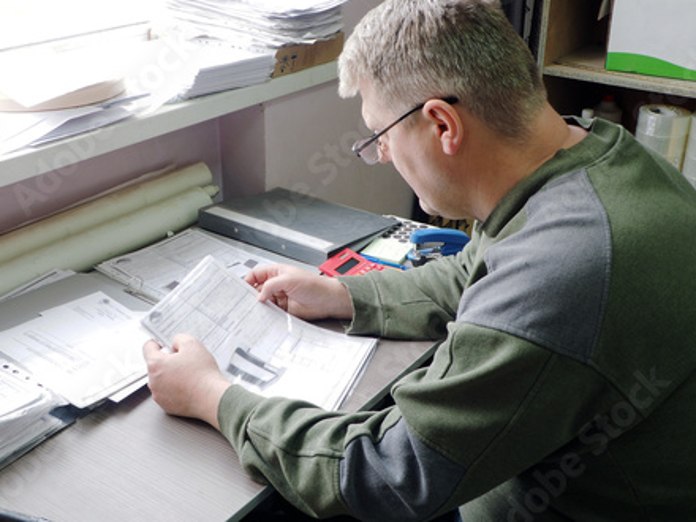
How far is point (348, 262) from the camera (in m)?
1.444
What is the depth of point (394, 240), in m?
1.532
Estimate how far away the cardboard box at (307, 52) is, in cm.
172.0
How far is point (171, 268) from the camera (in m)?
1.478
